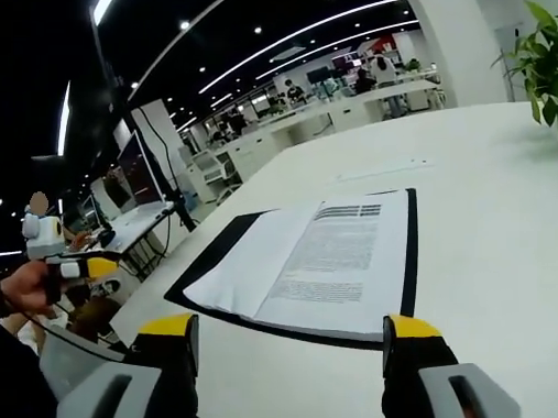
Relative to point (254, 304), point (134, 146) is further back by 11 inches.
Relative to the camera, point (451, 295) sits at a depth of 7 inches.
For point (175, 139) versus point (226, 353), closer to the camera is point (226, 353).
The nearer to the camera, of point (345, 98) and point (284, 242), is point (284, 242).
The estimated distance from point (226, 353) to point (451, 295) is 11 inches.
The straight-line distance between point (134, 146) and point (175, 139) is 174 inches.
